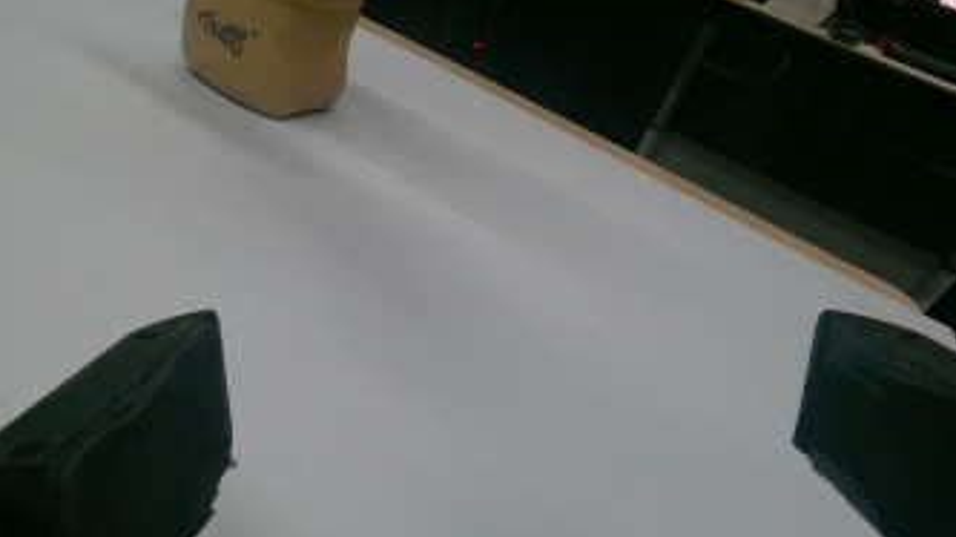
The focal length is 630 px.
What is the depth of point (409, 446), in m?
0.18
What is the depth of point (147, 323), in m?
0.18
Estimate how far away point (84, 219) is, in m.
0.21
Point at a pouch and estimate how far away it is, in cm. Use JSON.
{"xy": [268, 35], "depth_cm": 29.1}
